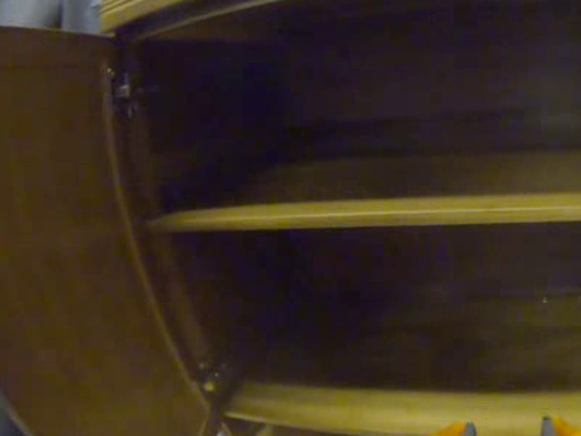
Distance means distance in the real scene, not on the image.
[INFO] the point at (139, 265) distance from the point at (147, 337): 7.8cm
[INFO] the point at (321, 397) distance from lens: 53.6cm
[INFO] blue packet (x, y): not in view
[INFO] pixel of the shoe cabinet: (411, 192)
